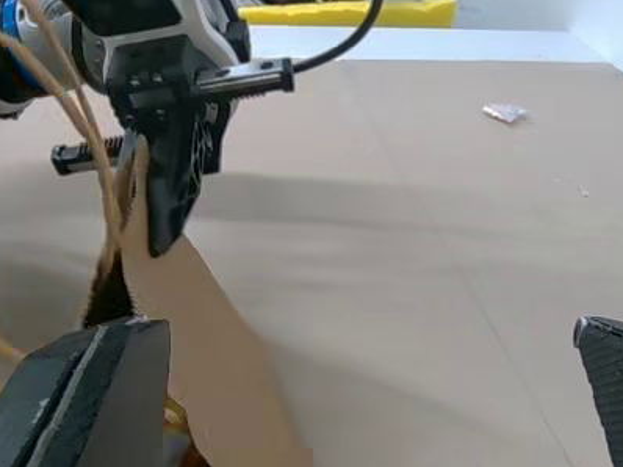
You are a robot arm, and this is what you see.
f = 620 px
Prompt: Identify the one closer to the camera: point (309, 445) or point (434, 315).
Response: point (309, 445)

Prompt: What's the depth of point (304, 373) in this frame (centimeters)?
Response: 36.0 cm

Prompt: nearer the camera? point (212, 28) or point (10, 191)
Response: point (212, 28)

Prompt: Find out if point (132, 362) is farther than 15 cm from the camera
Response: no

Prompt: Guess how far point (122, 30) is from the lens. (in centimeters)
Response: 25.6 cm

